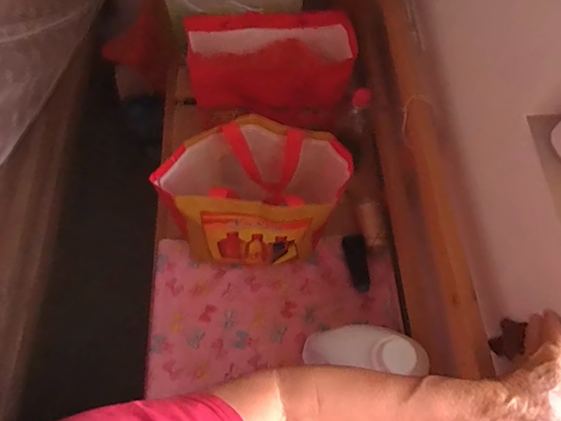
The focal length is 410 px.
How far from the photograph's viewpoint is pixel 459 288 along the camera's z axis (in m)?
0.534

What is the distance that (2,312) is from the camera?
2.479ft

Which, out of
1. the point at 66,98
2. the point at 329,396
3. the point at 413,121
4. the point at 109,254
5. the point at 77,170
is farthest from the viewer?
the point at 109,254

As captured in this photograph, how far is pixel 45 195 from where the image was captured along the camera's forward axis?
0.902 metres

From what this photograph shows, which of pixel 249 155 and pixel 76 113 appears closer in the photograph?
pixel 249 155

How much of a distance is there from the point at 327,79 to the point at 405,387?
0.577 metres

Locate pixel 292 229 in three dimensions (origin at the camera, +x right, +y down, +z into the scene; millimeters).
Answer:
(19, 30, 657)

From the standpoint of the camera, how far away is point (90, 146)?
1.247 meters

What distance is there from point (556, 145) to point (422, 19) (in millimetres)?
480

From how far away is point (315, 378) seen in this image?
13.80 inches

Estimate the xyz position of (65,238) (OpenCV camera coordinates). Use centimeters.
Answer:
(-68.1, 8.9, 130.9)

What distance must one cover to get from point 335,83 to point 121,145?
796 mm

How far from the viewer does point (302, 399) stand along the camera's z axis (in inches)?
13.40

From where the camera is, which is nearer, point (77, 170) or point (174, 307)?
point (174, 307)

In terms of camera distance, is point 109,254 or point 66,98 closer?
point 66,98

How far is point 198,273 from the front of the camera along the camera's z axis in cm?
85.2

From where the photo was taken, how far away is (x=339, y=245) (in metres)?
0.863

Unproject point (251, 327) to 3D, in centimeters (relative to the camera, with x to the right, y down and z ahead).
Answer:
(-5.7, 23.0, 81.3)

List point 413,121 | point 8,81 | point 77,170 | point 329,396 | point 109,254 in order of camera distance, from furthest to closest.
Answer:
point 109,254
point 77,170
point 8,81
point 413,121
point 329,396

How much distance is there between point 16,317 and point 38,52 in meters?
0.523

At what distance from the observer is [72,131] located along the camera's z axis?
3.428 ft

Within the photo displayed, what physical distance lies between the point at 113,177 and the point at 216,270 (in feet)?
2.176

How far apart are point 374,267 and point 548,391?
1.666 ft
